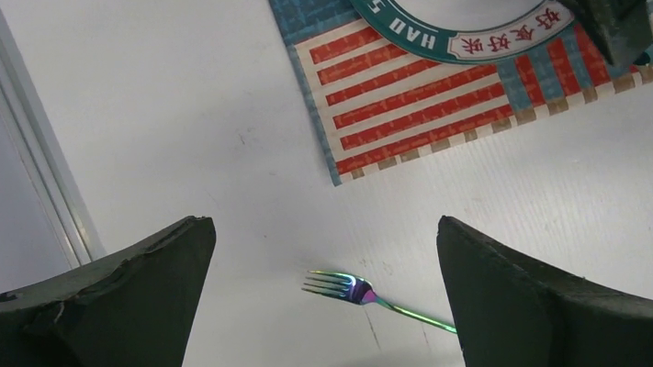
Prompt: Tell me whether the fork near (345, 287) needs to go down or up in the image to reach the placemat near (399, 106).
Response: up

Prompt: Which sideways direction should the gripper take to line up with the fork near (345, 287)?
Response: right

Prompt: To open up space between the gripper and the placemat near (399, 106), which way should the gripper move sideways?
Response: left

Prompt: After the gripper moves 0.4 m in its pointing direction, are the fingertips short of the point level with the placemat near (399, 106)? (yes/no)
Response: No

